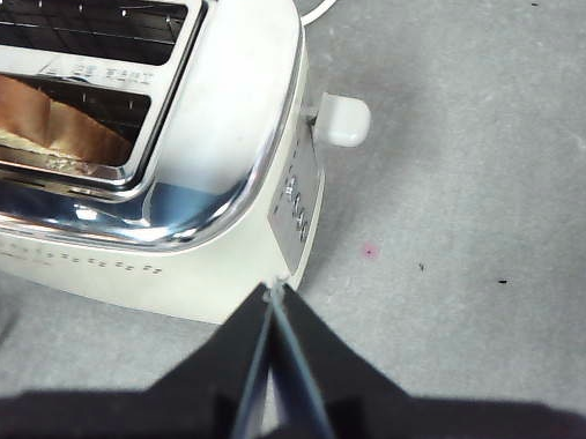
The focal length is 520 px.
Give the lateral move that would center the gripper on the cream lever knob seen at (342, 119).
A. 1.3 inches left
B. 1.3 inches right

B

In the picture from the camera on the wrist, what's the up/down difference between the cream lever knob seen at (342, 119) and the gripper's direction line?

0.4 inches up

Along the tool's pointing axis, how far past the tip is the cream lever knob seen at (342, 119)?
A. 6.0 inches
B. 13.1 inches
C. 28.9 inches
D. 2.7 inches

A

